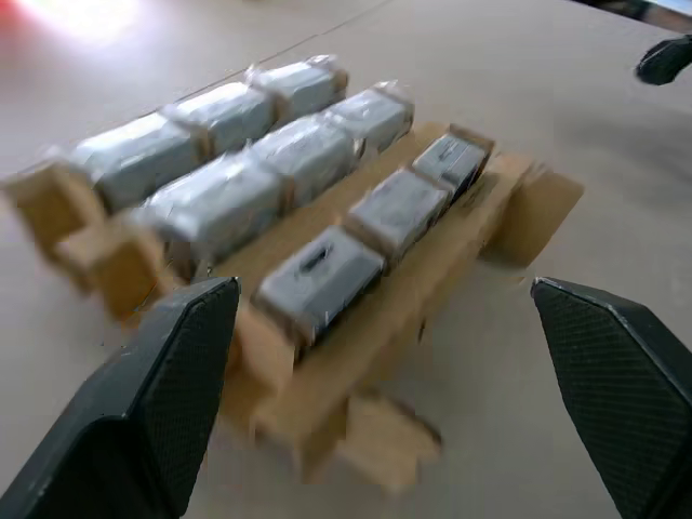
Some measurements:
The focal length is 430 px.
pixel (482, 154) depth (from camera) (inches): 7.8
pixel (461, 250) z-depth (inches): 6.4
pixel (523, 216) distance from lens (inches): 8.2
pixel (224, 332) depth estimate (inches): 3.5
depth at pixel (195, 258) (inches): 5.3
